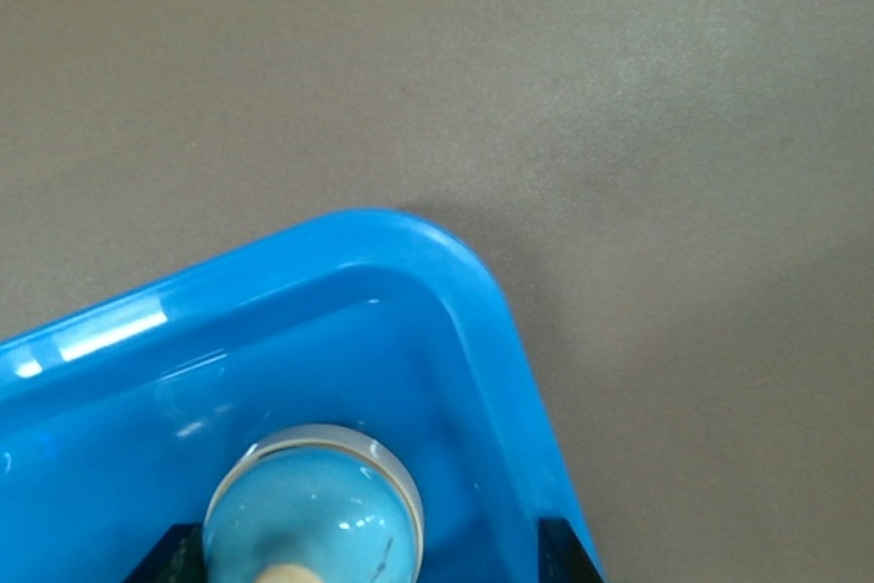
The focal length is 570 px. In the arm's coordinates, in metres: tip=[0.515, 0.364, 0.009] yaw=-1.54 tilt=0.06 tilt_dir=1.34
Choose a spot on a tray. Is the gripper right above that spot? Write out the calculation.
Tray: pixel (91, 432)
Where the gripper would land: (371, 530)
Offset right in the picture ≈ -0.087 m
Offset up in the picture ≈ 0.027 m
Picture right, in the arm's axes = (cos(yaw), sin(yaw)) = (cos(-1.54), sin(-1.54)) = (0.031, -1.000)
Picture up, in the arm's axes = (-sin(yaw), cos(yaw)) = (1.000, 0.031)
Move = offset right * picture right + offset up * picture up = -0.087 * (0.031, -1.000) + 0.027 * (1.000, 0.031) = (0.024, 0.088) m
New position = tip + move = (0.515, 0.364) + (0.024, 0.088) = (0.539, 0.452) m
Length of the move = sqrt(0.024^2 + 0.088^2) = 0.091 m
Lined up (within 0.02 m)? 0.091 >= 0.02, so no
